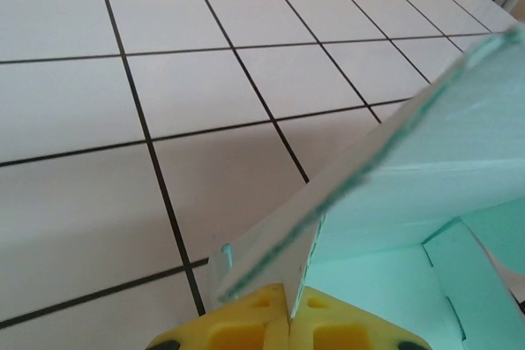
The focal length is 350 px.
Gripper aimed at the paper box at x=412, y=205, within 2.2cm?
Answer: Nope.
